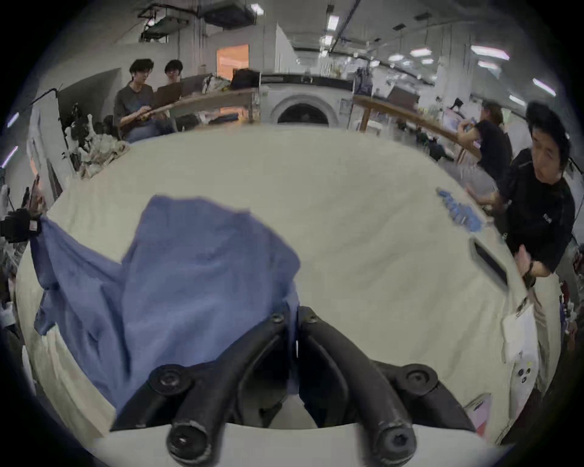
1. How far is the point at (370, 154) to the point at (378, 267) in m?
0.411 metres
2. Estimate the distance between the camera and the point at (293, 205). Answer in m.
0.250 metres
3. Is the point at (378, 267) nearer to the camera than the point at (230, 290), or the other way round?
The point at (230, 290)
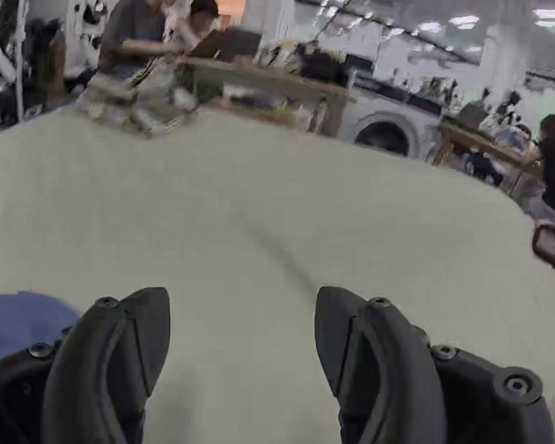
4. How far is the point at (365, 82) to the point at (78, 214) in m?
1.356 metres
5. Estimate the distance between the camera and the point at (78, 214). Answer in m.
0.310 metres
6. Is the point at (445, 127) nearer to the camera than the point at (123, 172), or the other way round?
The point at (123, 172)
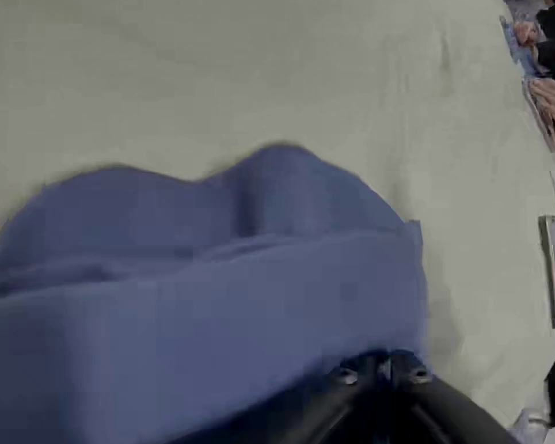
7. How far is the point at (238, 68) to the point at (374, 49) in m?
0.110 metres
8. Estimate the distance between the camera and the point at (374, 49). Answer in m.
0.194 metres
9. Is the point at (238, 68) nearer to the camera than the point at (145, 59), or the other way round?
The point at (145, 59)
